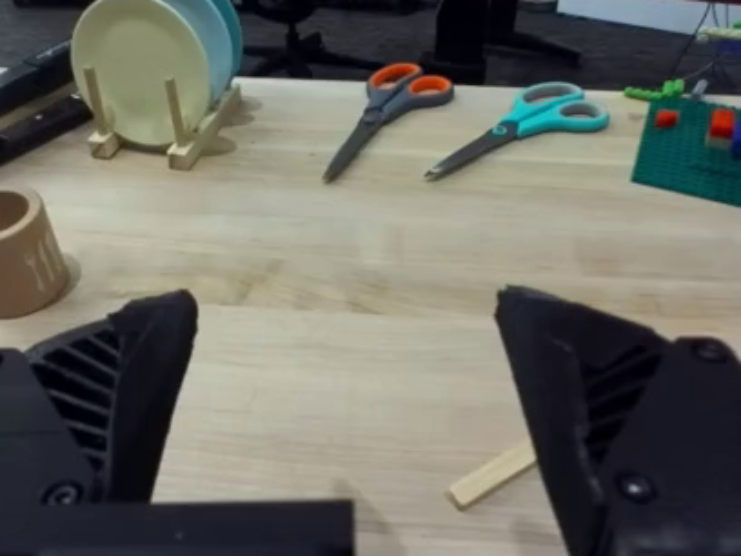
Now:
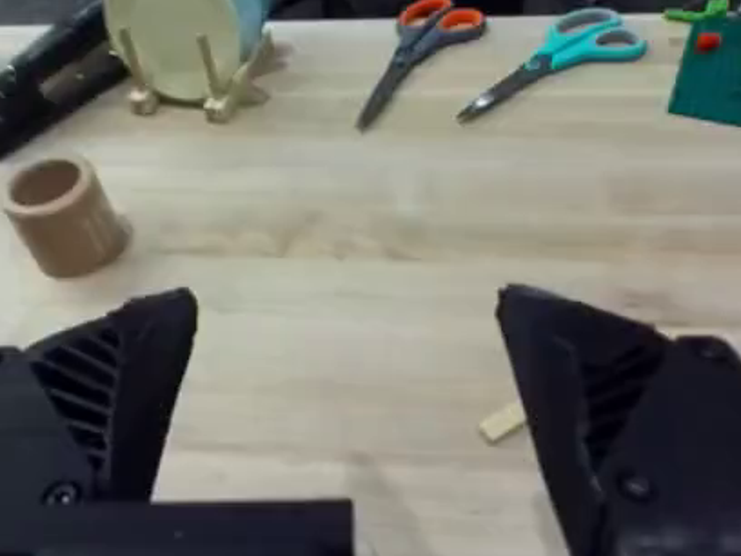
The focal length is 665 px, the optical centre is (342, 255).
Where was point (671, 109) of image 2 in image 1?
[633, 179]
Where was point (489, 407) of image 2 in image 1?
[459, 470]
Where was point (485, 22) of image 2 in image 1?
[453, 90]
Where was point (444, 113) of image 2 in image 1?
[412, 171]
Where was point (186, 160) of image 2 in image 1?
[143, 204]
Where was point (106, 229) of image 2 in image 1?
[51, 268]
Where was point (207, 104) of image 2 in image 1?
[171, 150]
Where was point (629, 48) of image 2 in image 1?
[591, 120]
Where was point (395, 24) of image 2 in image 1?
[364, 86]
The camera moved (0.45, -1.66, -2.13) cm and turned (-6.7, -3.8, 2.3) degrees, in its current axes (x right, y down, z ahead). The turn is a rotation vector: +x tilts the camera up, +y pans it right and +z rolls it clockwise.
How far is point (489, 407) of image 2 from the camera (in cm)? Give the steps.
Same point in image 1: (459, 470)
Lens distortion: small
Without the rotation = (459, 470) rotated by (6.7, 3.8, -2.3) degrees = (508, 384)
Disparity in y = 384 - 407 = -23 px
Pixels from centre = 384 - 255 = 129 px
Depth = (focal length · move down - pixels from centre · move ahead) / disparity = (665 · (-1.66) - 129 · (-2.13)) / (-23) = (-1103.9 - (-274.77)) / (-23) = -829.13 / (-23) = 36.0 cm
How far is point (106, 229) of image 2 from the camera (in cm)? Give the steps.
Same point in image 1: (51, 268)
Lens distortion: small
Without the rotation = (51, 268) rotated by (6.7, 3.8, -2.3) degrees = (100, 201)
Disparity in y = 201 - 229 = -28 px
Pixels from centre = 201 - 255 = -54 px
Depth = (focal length · move down - pixels from centre · move ahead) / disparity = (665 · (-1.66) - (-54) · (-2.13)) / (-28) = (-1103.9 - 115.02) / (-28) = -1218.92 / (-28) = 43.5 cm
